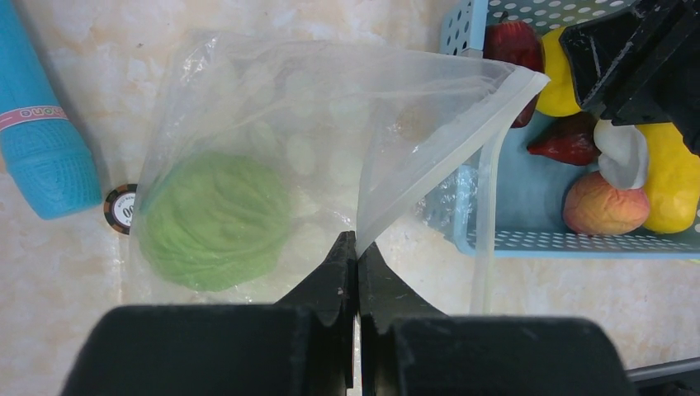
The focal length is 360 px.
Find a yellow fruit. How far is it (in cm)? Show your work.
Location: (557, 105)
Endpoints: (543, 36), (560, 116)
Size in pixels = √((560 - 543)² + (116 - 36)²) = 82 px
True size ≈ 6.9 cm
Depth = focal length × true size / size in pixels = 360 × 6.9 / 82 = 30.3 cm
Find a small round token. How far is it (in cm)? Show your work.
Location: (122, 195)
Endpoints: (115, 229), (121, 185)
Size in pixels = √((121 - 115)² + (229 - 185)²) = 44 px
True size ≈ 3.4 cm
Depth = focal length × true size / size in pixels = 360 × 3.4 / 44 = 27.8 cm
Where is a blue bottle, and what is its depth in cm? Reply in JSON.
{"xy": [47, 156], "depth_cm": 22.5}
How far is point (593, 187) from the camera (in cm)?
32.8
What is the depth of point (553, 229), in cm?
36.6
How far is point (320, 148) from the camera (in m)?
0.321
